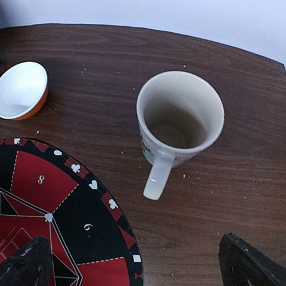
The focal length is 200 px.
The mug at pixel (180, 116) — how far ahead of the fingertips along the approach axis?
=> 21.5 cm.
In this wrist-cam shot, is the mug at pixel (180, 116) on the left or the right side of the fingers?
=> Right.
